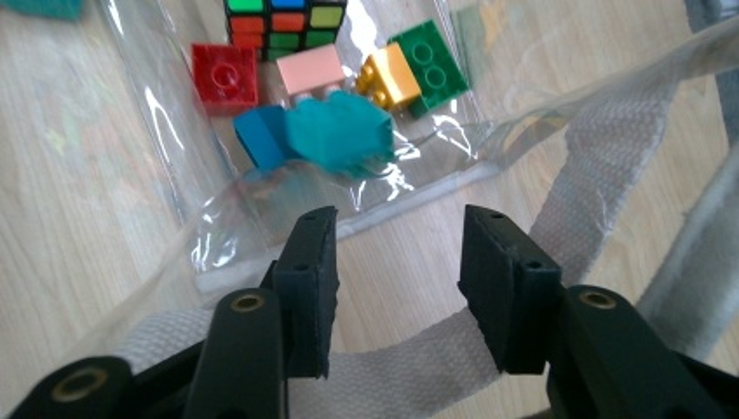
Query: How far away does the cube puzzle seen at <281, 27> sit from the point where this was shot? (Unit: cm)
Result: 18.2
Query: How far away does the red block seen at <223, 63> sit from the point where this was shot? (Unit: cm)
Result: 19.5
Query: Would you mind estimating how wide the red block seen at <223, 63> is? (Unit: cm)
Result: 3.0
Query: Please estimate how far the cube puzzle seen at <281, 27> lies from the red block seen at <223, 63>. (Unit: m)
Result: 0.037
